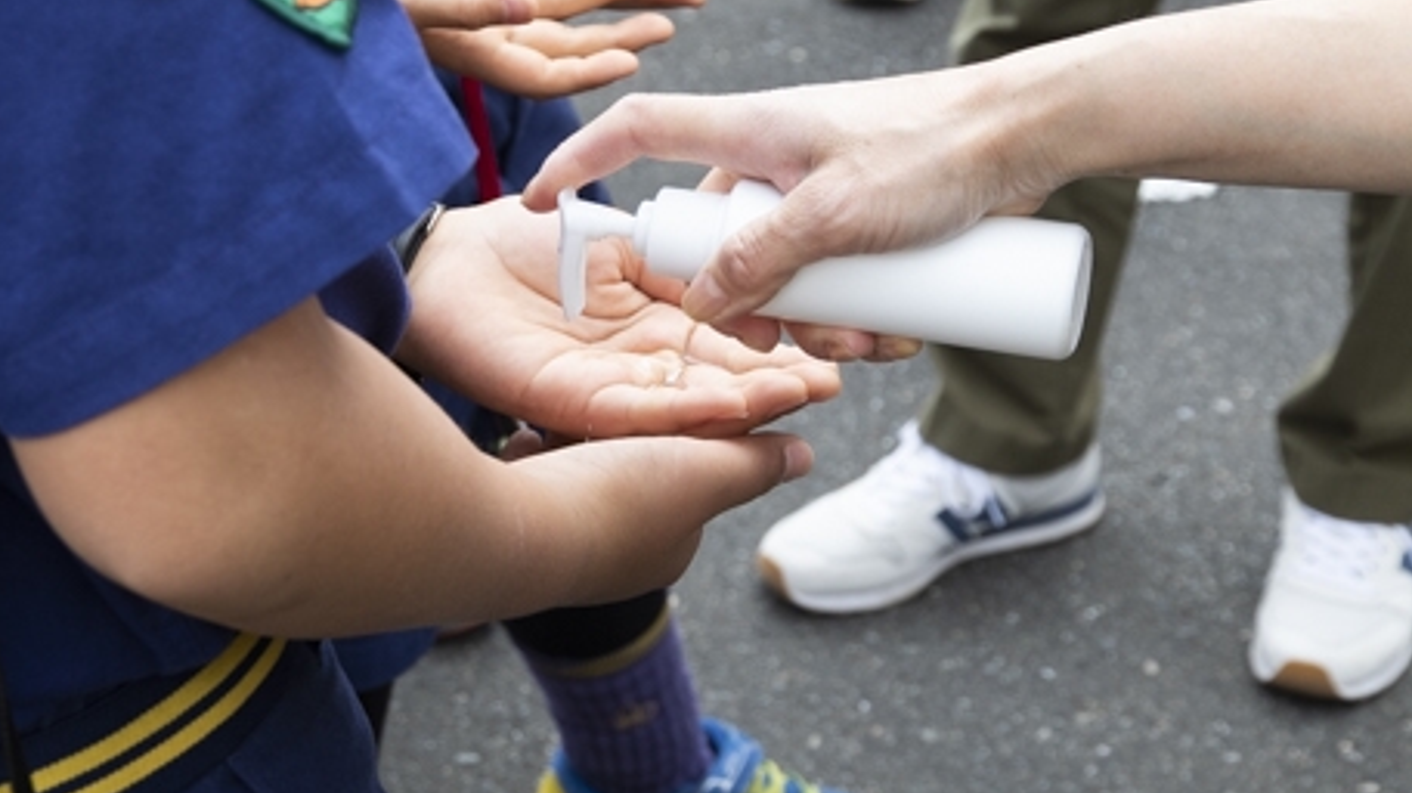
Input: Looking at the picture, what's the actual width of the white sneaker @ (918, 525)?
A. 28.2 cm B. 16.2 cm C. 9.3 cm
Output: C
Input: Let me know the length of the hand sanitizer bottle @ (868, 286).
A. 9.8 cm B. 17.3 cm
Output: B
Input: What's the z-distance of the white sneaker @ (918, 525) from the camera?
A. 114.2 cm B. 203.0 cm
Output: B
